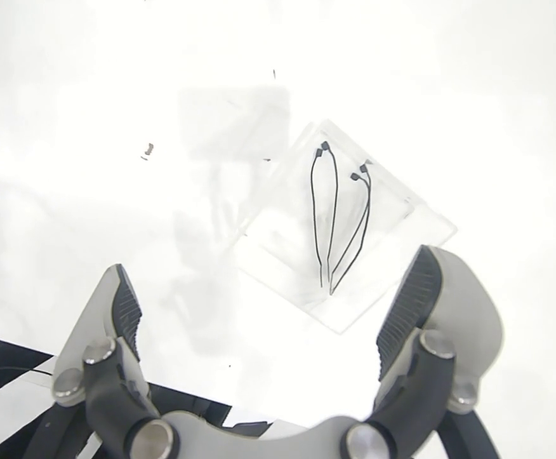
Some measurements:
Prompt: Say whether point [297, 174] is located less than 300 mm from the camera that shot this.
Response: Yep.

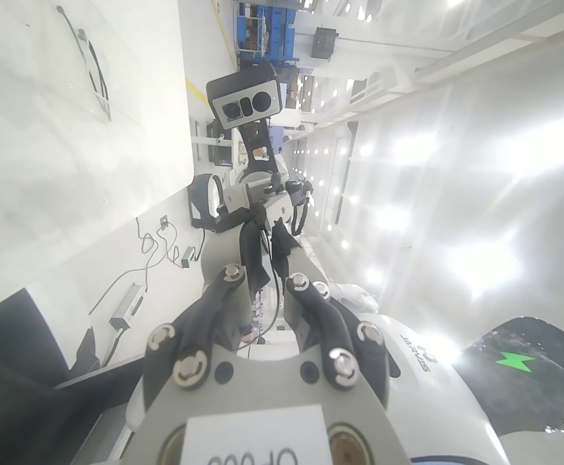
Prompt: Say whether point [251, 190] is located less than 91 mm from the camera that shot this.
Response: Nope.

